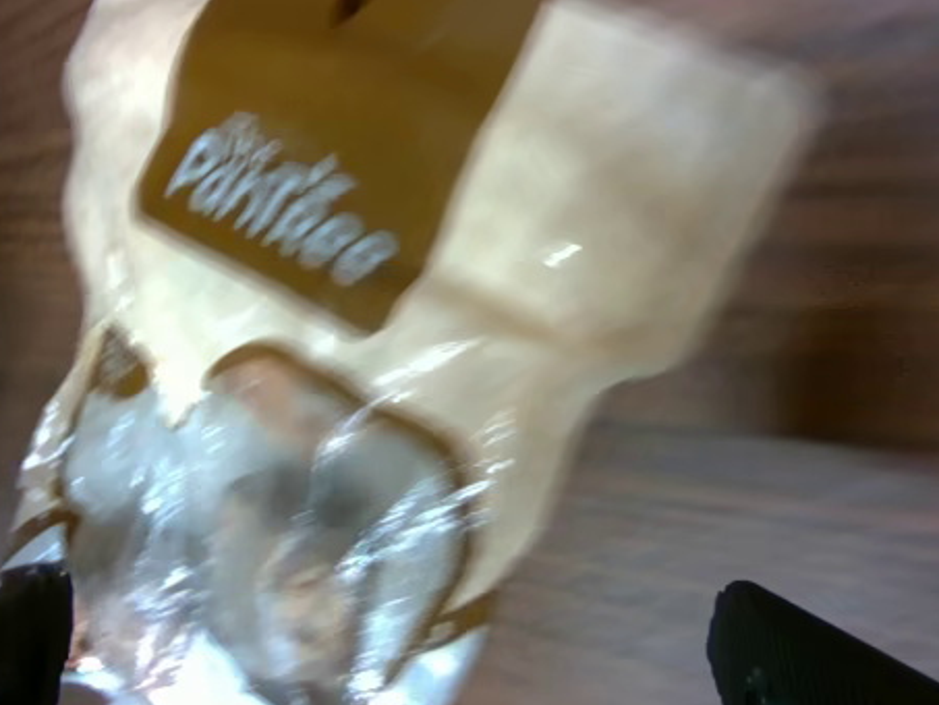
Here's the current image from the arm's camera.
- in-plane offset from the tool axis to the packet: Right by 0 millimetres / up by 14 millimetres.
